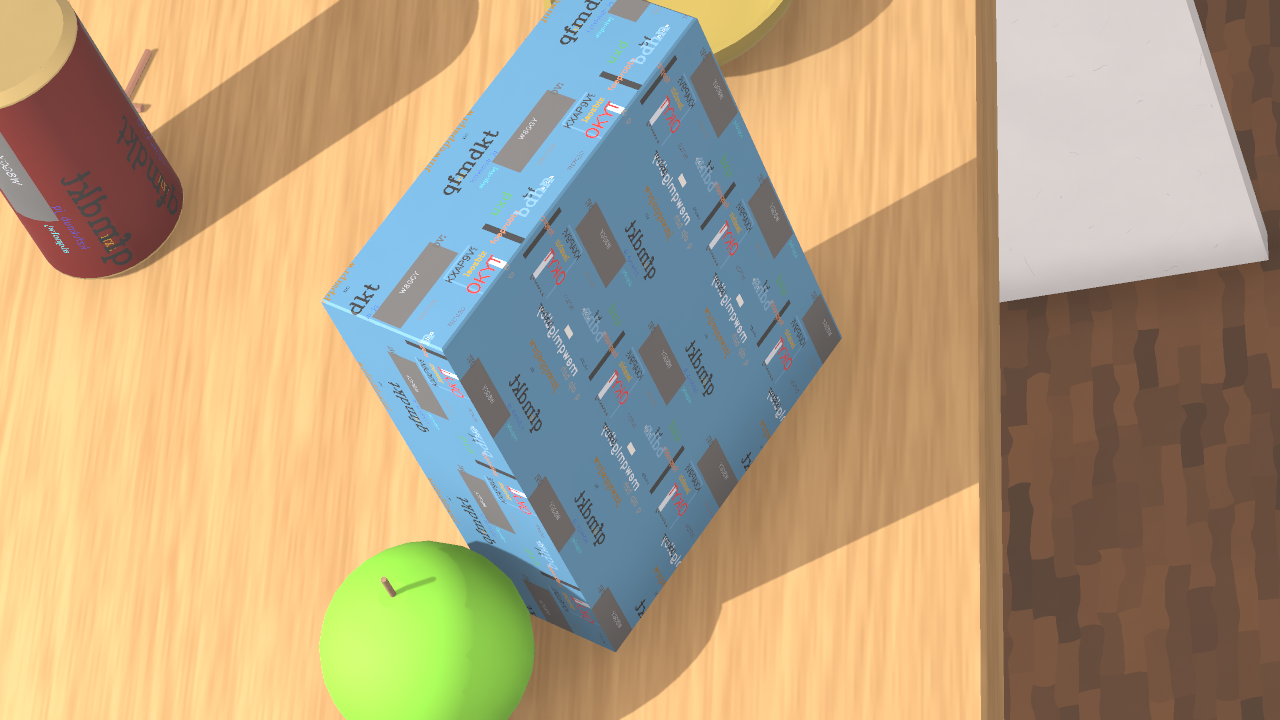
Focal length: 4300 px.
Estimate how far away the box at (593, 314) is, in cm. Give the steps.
Actual size ≈ 18.0 cm
Opposite edges: (445, 506), (744, 122)
Apparent size = √((744 - 445)² + (506 - 122)²) = 487 px
Depth = focal length · actual size / apparent size = 4300 · 18.0 / 487 = 158.9 cm
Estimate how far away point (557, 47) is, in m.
1.54
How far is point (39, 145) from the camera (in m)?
1.75
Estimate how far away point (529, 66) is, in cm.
154.3
